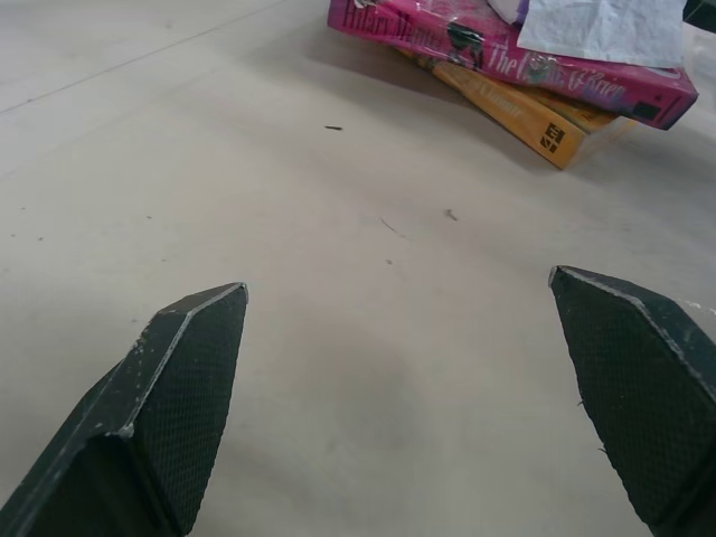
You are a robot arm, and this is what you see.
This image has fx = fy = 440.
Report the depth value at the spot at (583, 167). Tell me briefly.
Maybe 11.8 inches.
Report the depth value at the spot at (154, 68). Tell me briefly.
Maybe 10.1 inches.
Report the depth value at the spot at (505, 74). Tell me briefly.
Maybe 11.0 inches.
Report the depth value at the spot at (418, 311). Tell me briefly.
Maybe 7.1 inches.
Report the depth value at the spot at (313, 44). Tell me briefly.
Maybe 12.6 inches.
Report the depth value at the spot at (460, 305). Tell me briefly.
Maybe 7.3 inches.
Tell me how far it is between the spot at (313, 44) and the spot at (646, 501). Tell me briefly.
roughly 13.0 inches
